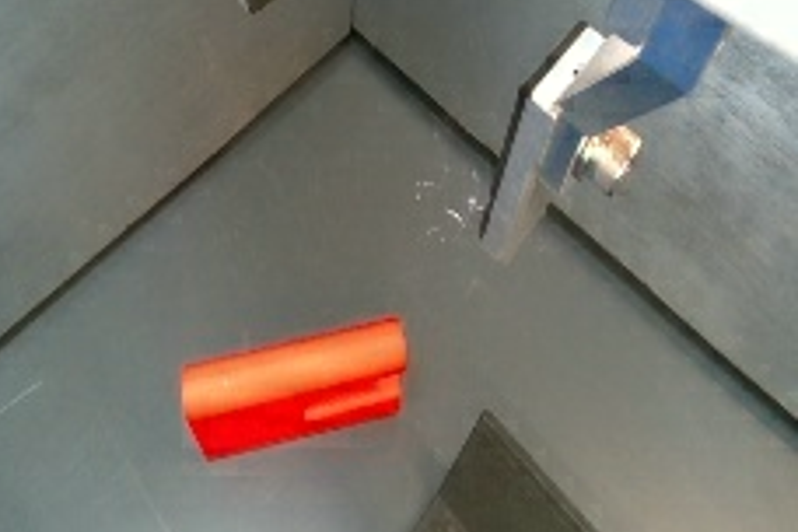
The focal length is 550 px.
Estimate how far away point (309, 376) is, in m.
0.243
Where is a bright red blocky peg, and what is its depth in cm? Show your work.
Position in the image: (295, 386)
Edge pixels: (183, 416), (404, 364)
Span in the image = √((404 - 183)² + (416 - 364)²) = 227 px
Physical span ≈ 9.9 cm
Depth = focal length · physical span / span in the image = 550 · 9.9 / 227 = 24.0 cm
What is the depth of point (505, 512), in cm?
24.4
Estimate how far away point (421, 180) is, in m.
0.356
